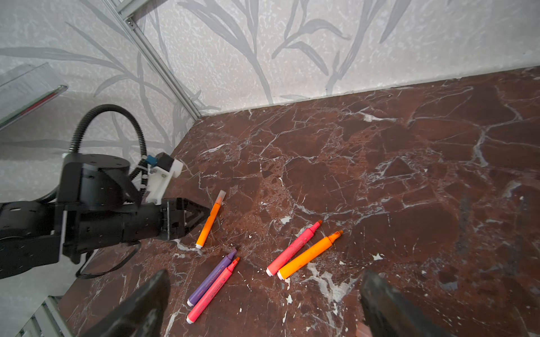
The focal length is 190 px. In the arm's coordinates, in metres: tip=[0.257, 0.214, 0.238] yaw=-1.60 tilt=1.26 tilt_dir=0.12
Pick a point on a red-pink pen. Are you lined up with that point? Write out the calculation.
Red-pink pen: pixel (306, 235)
Spot straight below the gripper: (334, 330)
Offset right in the image ~ -0.012 m
Offset up in the image ~ 0.119 m
Image right, in the arm's axes = (cos(yaw), sin(yaw)) = (cos(-1.60), sin(-1.60)) = (-0.029, -1.000)
Image up, in the arm's axes = (-sin(yaw), cos(yaw)) = (1.000, -0.029)
Move = offset right * image right + offset up * image up = -0.012 * (-0.029, -1.000) + 0.119 * (1.000, -0.029) = (0.119, 0.009) m
Goal = tip + move = (0.257, 0.214) + (0.119, 0.009) = (0.376, 0.223) m
Length of the move = sqrt(0.119**2 + 0.009**2) = 0.119 m
Lined up (within 0.02 m)? 0.119 >= 0.02, so no
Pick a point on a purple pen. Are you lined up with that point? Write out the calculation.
Purple pen: pixel (197, 294)
Spot straight below the gripper: (334, 330)
Offset right in the image ~ -0.219 m
Offset up in the image ~ 0.057 m
Image right, in the arm's axes = (cos(yaw), sin(yaw)) = (cos(-1.60), sin(-1.60)) = (-0.029, -1.000)
Image up, in the arm's axes = (-sin(yaw), cos(yaw)) = (1.000, -0.029)
Move = offset right * image right + offset up * image up = -0.219 * (-0.029, -1.000) + 0.057 * (1.000, -0.029) = (0.063, 0.217) m
Goal = tip + move = (0.257, 0.214) + (0.063, 0.217) = (0.320, 0.431) m
Length of the move = sqrt(0.063**2 + 0.217**2) = 0.226 m
Lined up (within 0.02 m)? 0.226 >= 0.02, so no
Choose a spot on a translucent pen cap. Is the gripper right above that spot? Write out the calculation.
Translucent pen cap: pixel (222, 192)
Spot straight below the gripper: (334, 330)
Offset right in the image ~ -0.204 m
Offset up in the image ~ 0.264 m
Image right, in the arm's axes = (cos(yaw), sin(yaw)) = (cos(-1.60), sin(-1.60)) = (-0.029, -1.000)
Image up, in the arm's axes = (-sin(yaw), cos(yaw)) = (1.000, -0.029)
Move = offset right * image right + offset up * image up = -0.204 * (-0.029, -1.000) + 0.264 * (1.000, -0.029) = (0.270, 0.196) m
Goal = tip + move = (0.257, 0.214) + (0.270, 0.196) = (0.527, 0.410) m
Length of the move = sqrt(0.270**2 + 0.196**2) = 0.334 m
Lined up (within 0.02 m)? 0.334 >= 0.02, so no
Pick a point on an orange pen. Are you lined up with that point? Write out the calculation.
Orange pen: pixel (209, 223)
Spot straight below the gripper: (334, 330)
Offset right in the image ~ -0.226 m
Offset up in the image ~ 0.187 m
Image right, in the arm's axes = (cos(yaw), sin(yaw)) = (cos(-1.60), sin(-1.60)) = (-0.029, -1.000)
Image up, in the arm's axes = (-sin(yaw), cos(yaw)) = (1.000, -0.029)
Move = offset right * image right + offset up * image up = -0.226 * (-0.029, -1.000) + 0.187 * (1.000, -0.029) = (0.194, 0.221) m
Goal = tip + move = (0.257, 0.214) + (0.194, 0.221) = (0.451, 0.435) m
Length of the move = sqrt(0.194**2 + 0.221**2) = 0.294 m
Lined up (within 0.02 m)? 0.294 >= 0.02, so no
